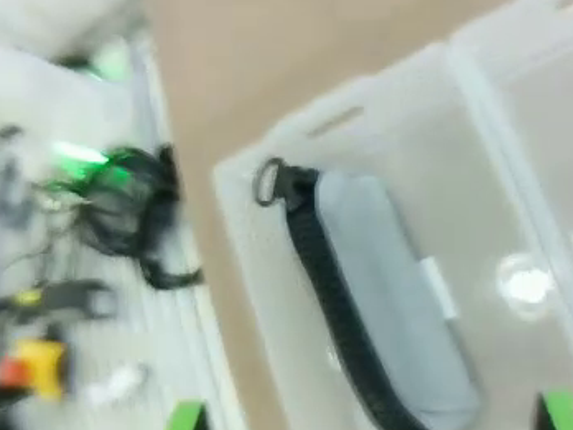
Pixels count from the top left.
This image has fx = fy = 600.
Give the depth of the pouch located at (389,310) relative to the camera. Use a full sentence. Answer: The estimated depth of the pouch located at (389,310) from the camera is 43.0 cm.
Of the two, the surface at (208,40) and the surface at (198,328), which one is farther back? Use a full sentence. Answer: Out of the surface at (208,40) and the surface at (198,328), the one further from the camera is the surface at (198,328).
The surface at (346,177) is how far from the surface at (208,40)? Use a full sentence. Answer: The surface at (346,177) lies at a distance from the surface at (208,40) of about 27.5 cm.
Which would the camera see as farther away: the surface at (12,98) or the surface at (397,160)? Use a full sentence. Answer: Of the surface at (12,98) and the surface at (397,160), the more distant from the viewpoint is the surface at (12,98).
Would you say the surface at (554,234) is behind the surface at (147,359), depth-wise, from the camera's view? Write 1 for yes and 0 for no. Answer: 0
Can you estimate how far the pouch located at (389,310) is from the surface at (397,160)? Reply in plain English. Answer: Straight-line distance, the surface at (397,160) to the pouch located at (389,310): 12.6 cm.
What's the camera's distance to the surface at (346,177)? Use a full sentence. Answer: Measured from the camera, the surface at (346,177) is 43.2 cm away.
